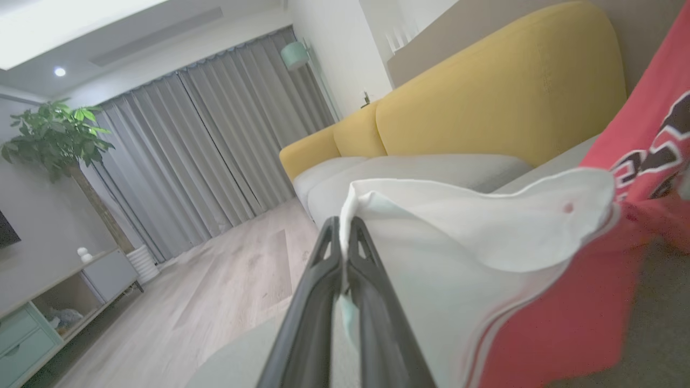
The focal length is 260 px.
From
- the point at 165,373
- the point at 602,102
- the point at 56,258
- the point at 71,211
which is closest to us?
the point at 602,102

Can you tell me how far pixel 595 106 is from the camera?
644 mm

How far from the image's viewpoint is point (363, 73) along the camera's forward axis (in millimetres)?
2189

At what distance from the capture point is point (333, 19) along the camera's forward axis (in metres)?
2.188

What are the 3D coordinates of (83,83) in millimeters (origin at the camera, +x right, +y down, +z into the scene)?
(-3029, -1421, 2894)

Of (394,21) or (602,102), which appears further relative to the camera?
(394,21)

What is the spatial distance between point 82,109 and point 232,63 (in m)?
1.662

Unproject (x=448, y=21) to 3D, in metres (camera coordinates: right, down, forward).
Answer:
(0.475, -0.841, 1.178)

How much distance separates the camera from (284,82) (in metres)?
3.496

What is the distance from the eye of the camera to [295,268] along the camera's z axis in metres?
1.531

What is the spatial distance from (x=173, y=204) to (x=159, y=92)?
1390 millimetres

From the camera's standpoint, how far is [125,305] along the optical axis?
2279mm

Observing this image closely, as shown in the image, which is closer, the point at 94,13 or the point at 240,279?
the point at 240,279

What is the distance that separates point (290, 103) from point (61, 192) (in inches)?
103.16

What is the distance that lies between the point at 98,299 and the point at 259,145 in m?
2.336

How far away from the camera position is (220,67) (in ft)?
10.718

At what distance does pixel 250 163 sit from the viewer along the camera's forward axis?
3.541 metres

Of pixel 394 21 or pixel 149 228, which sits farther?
pixel 149 228

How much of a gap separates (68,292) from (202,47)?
9.497ft

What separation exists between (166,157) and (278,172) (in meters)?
1.390

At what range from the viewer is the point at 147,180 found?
3251 mm

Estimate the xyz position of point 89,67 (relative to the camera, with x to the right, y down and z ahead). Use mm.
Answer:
(-2810, -1524, 2737)

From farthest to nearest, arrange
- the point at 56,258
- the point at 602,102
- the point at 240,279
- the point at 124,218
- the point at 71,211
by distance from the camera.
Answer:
1. the point at 124,218
2. the point at 71,211
3. the point at 56,258
4. the point at 240,279
5. the point at 602,102
